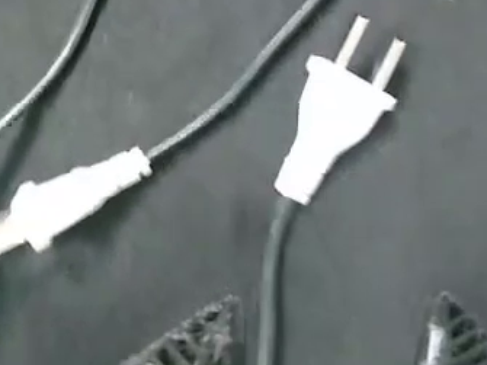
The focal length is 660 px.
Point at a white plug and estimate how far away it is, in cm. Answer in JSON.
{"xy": [342, 105], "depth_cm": 19.0}
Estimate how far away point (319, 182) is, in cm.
19.1
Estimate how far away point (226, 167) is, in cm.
19.5
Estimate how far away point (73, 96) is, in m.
0.202
